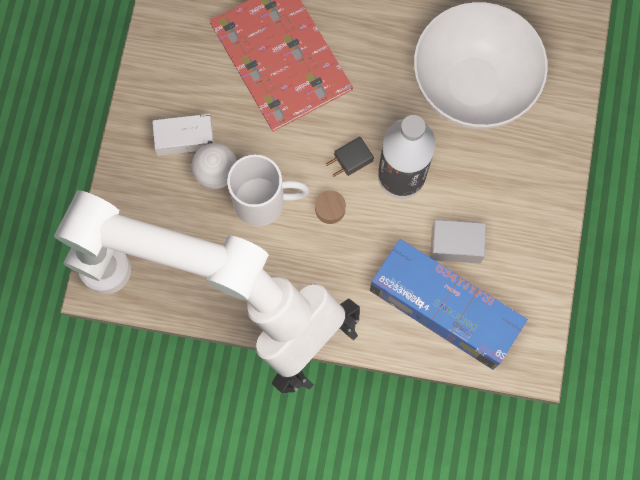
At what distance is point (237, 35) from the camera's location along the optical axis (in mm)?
1663

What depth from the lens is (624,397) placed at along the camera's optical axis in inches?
90.12

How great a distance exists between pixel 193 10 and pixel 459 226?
515 millimetres

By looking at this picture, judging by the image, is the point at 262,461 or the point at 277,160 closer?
the point at 277,160

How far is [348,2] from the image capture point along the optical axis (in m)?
1.688

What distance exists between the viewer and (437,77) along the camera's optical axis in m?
1.649

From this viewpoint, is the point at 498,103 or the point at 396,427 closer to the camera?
the point at 498,103

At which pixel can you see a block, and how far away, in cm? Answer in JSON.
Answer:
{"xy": [458, 241], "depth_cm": 155.2}

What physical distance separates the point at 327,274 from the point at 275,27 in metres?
0.377

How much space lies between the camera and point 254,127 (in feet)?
5.384

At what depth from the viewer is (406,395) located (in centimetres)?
229.0

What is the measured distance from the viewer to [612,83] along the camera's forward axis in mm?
2450

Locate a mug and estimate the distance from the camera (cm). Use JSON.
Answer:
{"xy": [258, 188], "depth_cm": 161.5}

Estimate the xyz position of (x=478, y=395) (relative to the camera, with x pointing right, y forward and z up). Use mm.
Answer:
(321, 2290, -315)

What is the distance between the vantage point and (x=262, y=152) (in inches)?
64.25

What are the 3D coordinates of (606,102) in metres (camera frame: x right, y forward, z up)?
(0.617, 2.440, 0.296)

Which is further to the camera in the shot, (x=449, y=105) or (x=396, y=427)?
(x=396, y=427)

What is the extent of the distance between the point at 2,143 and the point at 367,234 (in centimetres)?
112.3

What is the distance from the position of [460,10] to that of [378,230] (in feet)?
1.102
